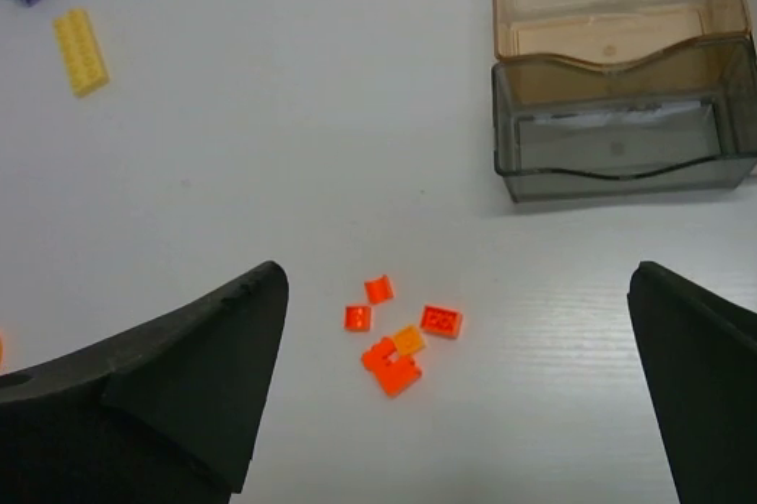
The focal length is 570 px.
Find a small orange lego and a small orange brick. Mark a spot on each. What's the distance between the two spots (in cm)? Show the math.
Small orange lego: at (438, 319), depth: about 37.5 cm
Small orange brick: at (377, 289), depth: about 39.3 cm
Gap across the image: about 4.6 cm
Depth gap = 39.3 - 37.5 = 1.8 cm
Straight-line distance = sqrt(gap across the image^2 + depth gap^2) = sqrt(4.6^2 + 1.8^2) = 4.9 cm
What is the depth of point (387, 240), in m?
0.409
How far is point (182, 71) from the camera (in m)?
0.502
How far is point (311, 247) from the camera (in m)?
0.419
